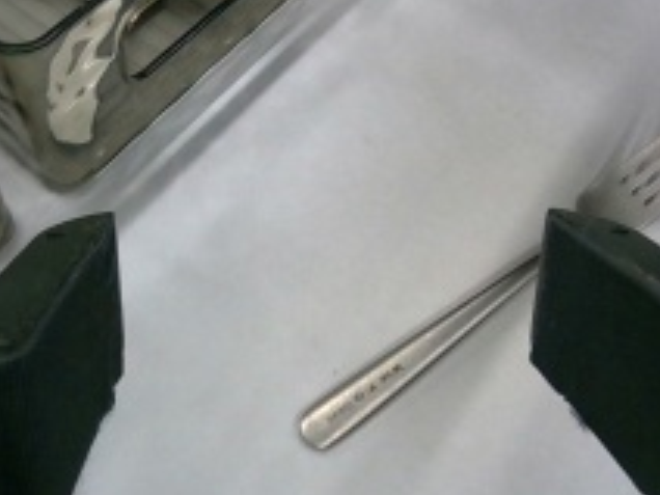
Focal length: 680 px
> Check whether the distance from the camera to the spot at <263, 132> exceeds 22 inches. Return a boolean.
False
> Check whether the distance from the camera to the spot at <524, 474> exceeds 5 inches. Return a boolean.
True
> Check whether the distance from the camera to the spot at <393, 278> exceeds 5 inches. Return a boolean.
True
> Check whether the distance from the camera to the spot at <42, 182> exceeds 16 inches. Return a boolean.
False
